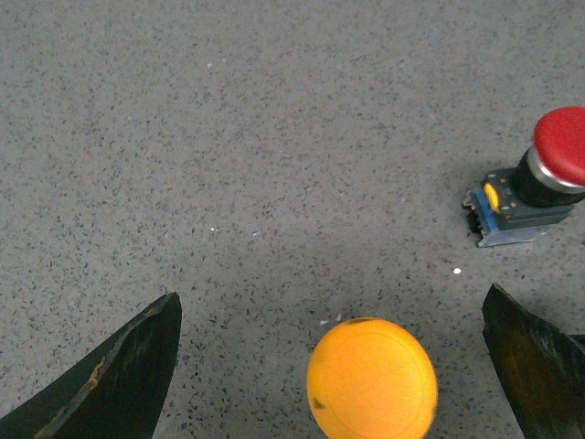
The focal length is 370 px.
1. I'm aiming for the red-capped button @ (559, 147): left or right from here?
right
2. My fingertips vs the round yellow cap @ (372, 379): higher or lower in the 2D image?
higher
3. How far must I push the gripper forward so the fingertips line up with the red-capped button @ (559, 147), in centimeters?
~5.9 cm
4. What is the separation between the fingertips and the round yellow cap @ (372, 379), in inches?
~1.0 in
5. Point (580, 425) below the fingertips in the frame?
yes
